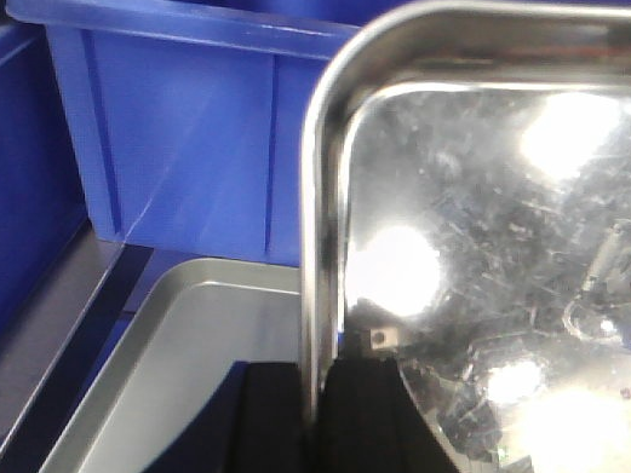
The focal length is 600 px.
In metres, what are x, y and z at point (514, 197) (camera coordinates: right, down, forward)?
(0.049, -0.010, 0.150)

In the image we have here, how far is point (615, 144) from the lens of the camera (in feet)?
0.492

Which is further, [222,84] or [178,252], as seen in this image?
[178,252]

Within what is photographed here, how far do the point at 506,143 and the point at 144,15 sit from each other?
219 millimetres

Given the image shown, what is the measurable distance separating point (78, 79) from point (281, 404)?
28.9 cm

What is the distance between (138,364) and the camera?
35.5 cm

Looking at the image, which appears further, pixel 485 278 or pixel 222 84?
pixel 222 84

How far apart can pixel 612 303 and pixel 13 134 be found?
0.325m

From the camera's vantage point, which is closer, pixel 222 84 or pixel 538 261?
pixel 538 261

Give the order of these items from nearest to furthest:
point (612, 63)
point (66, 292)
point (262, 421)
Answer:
point (262, 421) → point (612, 63) → point (66, 292)

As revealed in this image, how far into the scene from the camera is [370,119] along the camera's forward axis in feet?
0.470

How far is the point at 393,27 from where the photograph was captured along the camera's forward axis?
12.0 cm

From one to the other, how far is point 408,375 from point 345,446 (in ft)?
0.263

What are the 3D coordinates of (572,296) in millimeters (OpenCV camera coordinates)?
(69, 16, 162)

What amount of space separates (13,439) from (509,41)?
30.8cm

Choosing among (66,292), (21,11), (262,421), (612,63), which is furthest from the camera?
(66,292)

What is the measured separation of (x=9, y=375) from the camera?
340mm

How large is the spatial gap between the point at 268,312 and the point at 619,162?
274 mm

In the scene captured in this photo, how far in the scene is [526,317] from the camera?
0.161 meters

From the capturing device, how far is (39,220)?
365mm

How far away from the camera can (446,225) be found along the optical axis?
0.149 metres

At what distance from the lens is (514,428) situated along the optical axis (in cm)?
16.5

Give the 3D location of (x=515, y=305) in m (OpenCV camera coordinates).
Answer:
(0.053, 0.018, 0.159)
